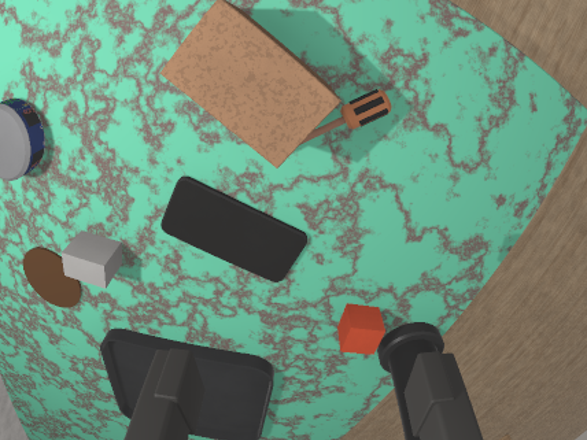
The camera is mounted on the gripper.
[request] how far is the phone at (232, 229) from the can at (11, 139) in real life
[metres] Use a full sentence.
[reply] Between the can at (11, 139) and the phone at (232, 229), the distance is 0.254 m.
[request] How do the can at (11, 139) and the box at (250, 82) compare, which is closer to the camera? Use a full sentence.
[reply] Looking at the can at (11, 139) and the box at (250, 82), the camera sits closer to the box.
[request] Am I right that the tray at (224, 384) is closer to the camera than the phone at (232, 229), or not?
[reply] No
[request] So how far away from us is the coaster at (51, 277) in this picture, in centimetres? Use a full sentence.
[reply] The coaster at (51, 277) is at a depth of 39.7 cm.
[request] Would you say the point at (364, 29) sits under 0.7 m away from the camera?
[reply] Yes
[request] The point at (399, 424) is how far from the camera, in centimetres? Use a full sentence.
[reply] The range from the camera to the point at (399, 424) is 209.9 cm.
